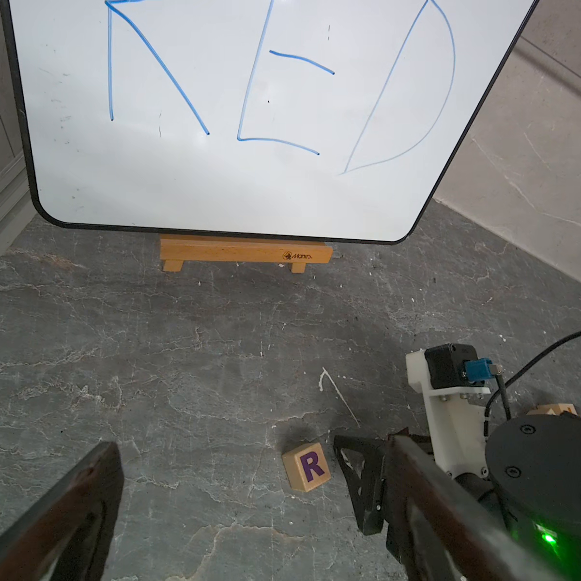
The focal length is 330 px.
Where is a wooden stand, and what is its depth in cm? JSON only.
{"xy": [211, 249], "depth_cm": 31.9}
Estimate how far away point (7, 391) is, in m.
0.266
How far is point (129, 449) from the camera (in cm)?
27.8
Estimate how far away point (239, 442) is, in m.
0.310
